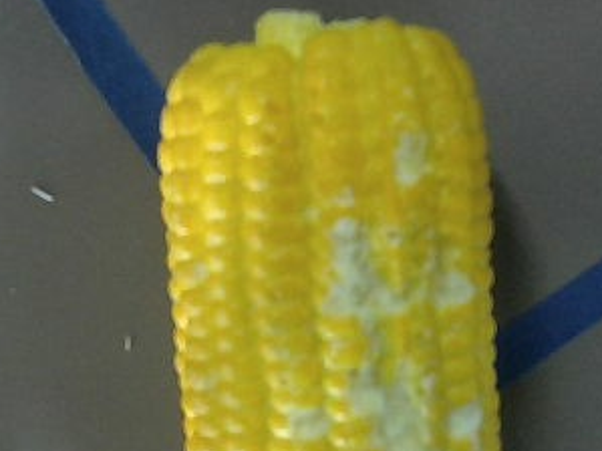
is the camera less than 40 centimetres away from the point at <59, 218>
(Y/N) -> Y.
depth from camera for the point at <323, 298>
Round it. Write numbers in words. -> Thirteen centimetres.
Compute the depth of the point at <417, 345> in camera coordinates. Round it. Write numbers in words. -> Thirteen centimetres.
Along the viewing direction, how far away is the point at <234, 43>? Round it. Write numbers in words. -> Seventeen centimetres.
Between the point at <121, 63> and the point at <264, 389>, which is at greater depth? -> The point at <121, 63>.
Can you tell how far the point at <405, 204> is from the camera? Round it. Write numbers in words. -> Thirteen centimetres.
